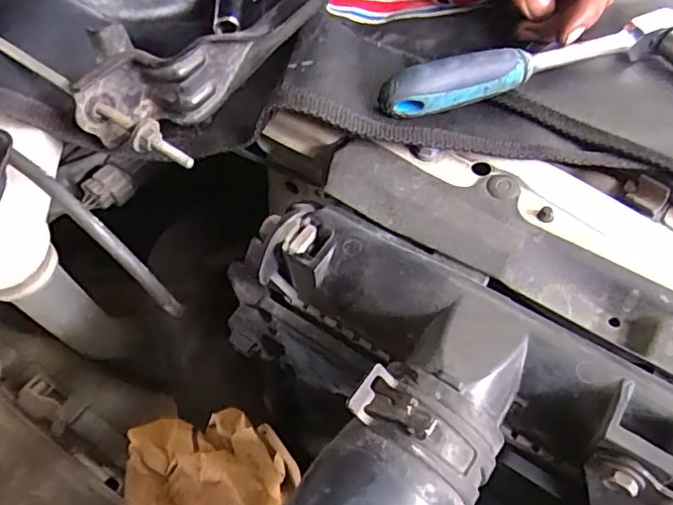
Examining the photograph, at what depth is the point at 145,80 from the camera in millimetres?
288

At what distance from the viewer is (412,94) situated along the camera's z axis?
27.2cm

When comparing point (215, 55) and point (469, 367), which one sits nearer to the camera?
point (469, 367)

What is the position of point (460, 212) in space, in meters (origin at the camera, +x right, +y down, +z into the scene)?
(0.057, -0.018, 0.252)

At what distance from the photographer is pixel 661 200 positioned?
256 mm

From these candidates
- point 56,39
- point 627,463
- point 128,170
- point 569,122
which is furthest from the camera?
point 128,170

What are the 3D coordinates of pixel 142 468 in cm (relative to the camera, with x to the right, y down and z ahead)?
(-9.2, 10.3, 27.9)

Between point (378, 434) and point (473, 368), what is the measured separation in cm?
4.2

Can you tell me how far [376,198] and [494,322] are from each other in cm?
8.1

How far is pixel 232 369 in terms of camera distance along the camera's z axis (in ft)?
1.196

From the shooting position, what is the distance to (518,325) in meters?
0.209

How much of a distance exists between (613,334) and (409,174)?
115 millimetres

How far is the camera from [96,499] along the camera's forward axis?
389 mm

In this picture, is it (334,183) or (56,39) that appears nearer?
(334,183)

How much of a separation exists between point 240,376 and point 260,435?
8.8 cm

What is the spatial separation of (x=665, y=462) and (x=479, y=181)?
14.4 cm

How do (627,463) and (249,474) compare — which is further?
(249,474)

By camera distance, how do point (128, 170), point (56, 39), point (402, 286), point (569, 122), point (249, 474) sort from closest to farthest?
point (402, 286)
point (249, 474)
point (569, 122)
point (56, 39)
point (128, 170)

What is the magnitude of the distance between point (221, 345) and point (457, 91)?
8.58 inches

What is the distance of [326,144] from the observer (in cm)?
29.3

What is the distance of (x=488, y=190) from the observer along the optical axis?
261mm

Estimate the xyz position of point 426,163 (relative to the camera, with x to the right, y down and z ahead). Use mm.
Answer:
(45, -44, 276)

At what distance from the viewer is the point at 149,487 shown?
0.907 ft
